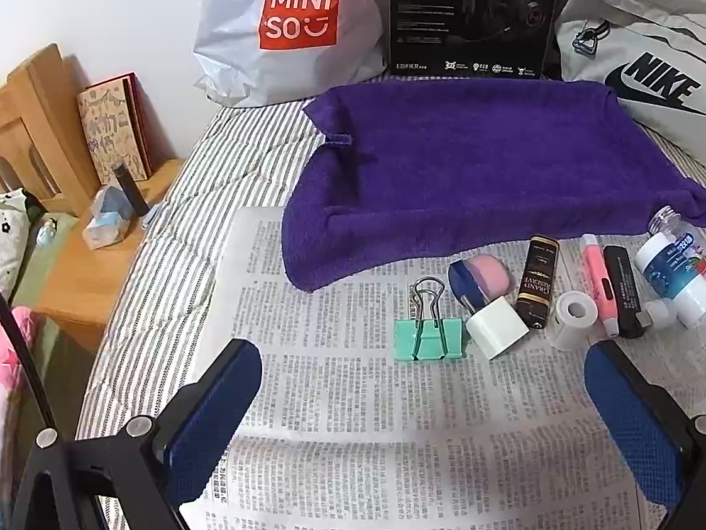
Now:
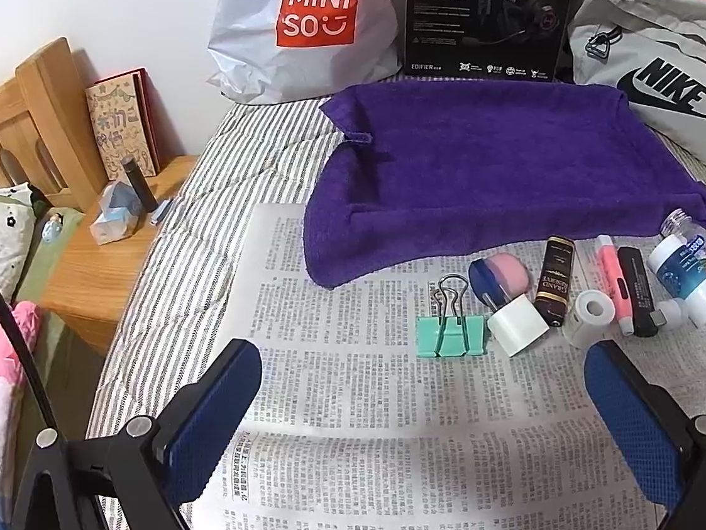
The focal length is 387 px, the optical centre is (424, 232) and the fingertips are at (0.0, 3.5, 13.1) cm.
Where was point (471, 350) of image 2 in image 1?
[450, 354]
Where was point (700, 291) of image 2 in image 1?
[689, 291]
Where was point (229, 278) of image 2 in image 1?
[211, 282]
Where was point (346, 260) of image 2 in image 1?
[326, 263]
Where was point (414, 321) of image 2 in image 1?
[393, 324]
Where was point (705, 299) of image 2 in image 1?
[694, 299]
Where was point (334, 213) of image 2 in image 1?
[312, 216]
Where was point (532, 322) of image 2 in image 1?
[510, 325]
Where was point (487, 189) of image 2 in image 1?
[471, 189]
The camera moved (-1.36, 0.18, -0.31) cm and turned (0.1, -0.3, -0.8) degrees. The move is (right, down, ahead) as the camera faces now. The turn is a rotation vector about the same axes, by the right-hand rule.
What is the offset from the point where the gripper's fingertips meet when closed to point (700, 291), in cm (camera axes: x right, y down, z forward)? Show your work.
Match in image 1: (689, 291)
Lens distortion: too large to triangulate
Depth ≈ 23.7 cm
Right of the camera ≈ 21.0 cm
Down from the camera ≈ 4.5 cm
From the fingertips = (right, down, depth) − fingertips = (21.0, 4.5, 23.7) − (0.0, 3.5, 13.1) = (21.0, 1.0, 10.6) cm
Between the fingers? no
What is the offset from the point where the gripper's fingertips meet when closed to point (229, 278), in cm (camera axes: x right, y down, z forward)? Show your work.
Match in image 1: (211, 282)
Lens distortion: too large to triangulate
Depth ≈ 27.3 cm
Right of the camera ≈ -15.2 cm
Down from the camera ≈ 3.5 cm
From the fingertips = (right, down, depth) − fingertips = (-15.2, 3.5, 27.3) − (0.0, 3.5, 13.1) = (-15.2, 0.0, 14.2) cm
Between the fingers? no
